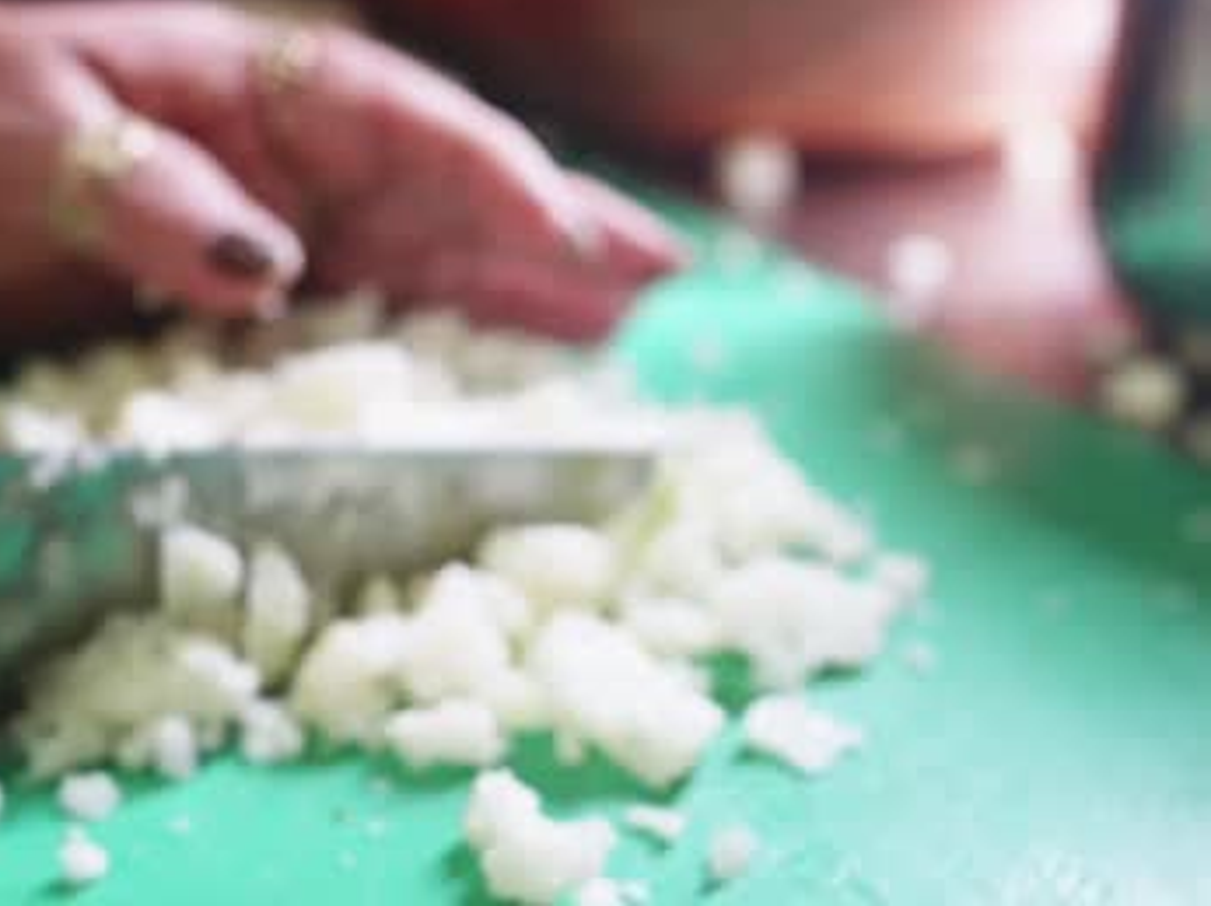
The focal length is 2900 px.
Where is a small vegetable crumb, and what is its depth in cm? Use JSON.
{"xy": [446, 736], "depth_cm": 44.6}
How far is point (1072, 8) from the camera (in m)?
0.692
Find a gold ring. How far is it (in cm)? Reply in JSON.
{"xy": [96, 180], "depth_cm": 51.7}
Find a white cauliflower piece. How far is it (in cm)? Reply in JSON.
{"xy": [621, 697], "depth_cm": 45.0}
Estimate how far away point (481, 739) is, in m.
0.447
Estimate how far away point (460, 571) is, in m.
0.473
